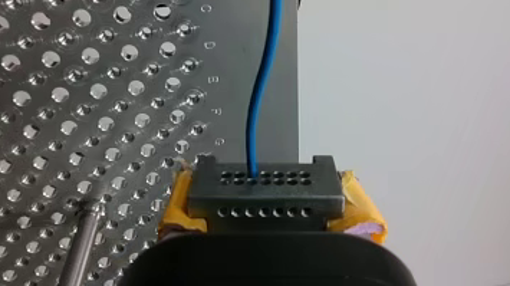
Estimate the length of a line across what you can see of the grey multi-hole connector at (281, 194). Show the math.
Actual size: about 4.0 cm
Edges: (188, 194), (342, 194)
Size in the image = 342 - 188 = 154 px
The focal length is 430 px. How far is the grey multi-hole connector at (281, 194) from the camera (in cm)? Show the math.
Depth = focal length * actual size / size in the image = 430 * 4.0 / 154 = 11.2 cm
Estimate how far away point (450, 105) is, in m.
0.977
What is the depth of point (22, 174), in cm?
25.4
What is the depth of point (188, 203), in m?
0.113
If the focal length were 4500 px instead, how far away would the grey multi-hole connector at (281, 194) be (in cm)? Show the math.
Depth = focal length * actual size / size in the image = 4500 * 4.0 / 154 = 116.9 cm
